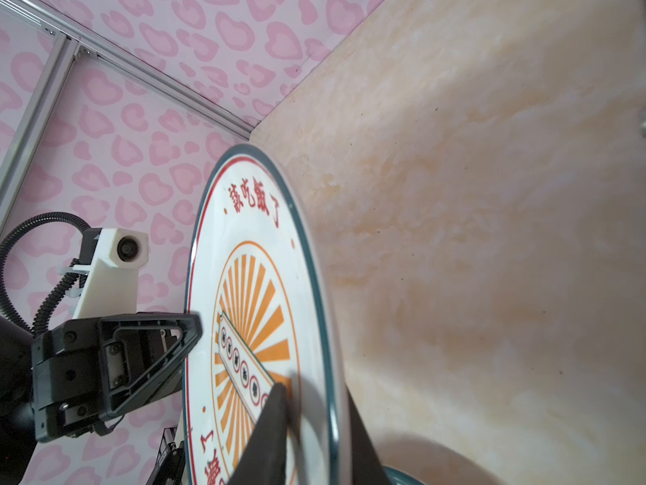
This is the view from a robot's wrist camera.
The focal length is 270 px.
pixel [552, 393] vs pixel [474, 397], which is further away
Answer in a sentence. Pixel [474, 397] is farther.
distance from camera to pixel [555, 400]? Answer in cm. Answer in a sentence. Its depth is about 14.1 centimetres.
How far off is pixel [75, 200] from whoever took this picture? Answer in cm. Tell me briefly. Approximately 53.3 centimetres.
